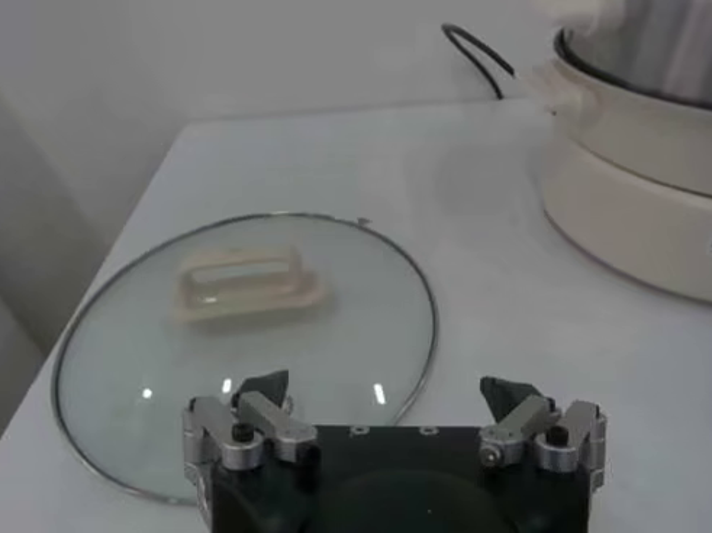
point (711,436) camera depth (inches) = 10.9
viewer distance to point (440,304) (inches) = 14.8
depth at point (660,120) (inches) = 11.9
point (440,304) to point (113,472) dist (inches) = 9.7
